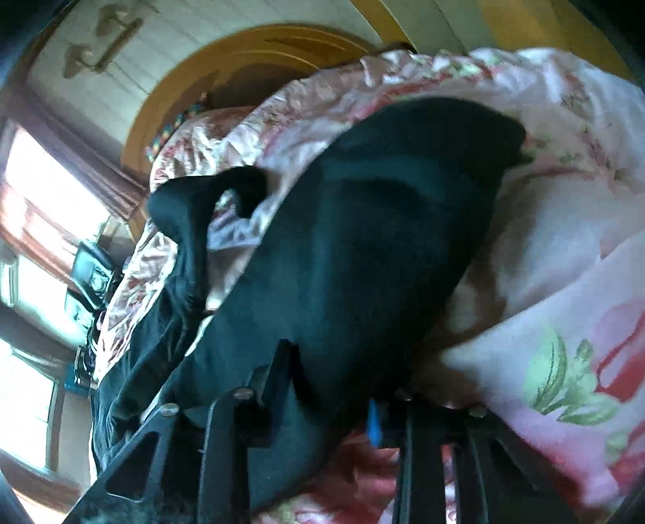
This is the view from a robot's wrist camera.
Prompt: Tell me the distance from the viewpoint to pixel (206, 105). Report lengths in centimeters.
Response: The range from the camera to pixel (206, 105) is 110.5 centimetres.

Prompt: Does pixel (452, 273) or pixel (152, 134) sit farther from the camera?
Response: Of the two, pixel (452, 273) and pixel (152, 134), the farther is pixel (152, 134).

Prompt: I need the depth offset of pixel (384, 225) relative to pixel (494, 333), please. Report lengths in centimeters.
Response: Behind pixel (494, 333), at a greater camera distance, sits pixel (384, 225), by 2.3 centimetres.

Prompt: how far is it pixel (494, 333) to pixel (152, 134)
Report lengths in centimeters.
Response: The distance of pixel (494, 333) from pixel (152, 134) is about 188.0 centimetres.

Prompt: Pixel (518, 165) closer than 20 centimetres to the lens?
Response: Yes

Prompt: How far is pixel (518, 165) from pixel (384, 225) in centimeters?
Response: The distance of pixel (518, 165) from pixel (384, 225) is about 7.7 centimetres.

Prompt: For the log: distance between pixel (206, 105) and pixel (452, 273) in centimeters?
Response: The distance of pixel (206, 105) from pixel (452, 273) is about 165.6 centimetres.

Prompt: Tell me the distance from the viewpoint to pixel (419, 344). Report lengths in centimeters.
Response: Seen from the camera, pixel (419, 344) lies at a depth of 8.8 centimetres.

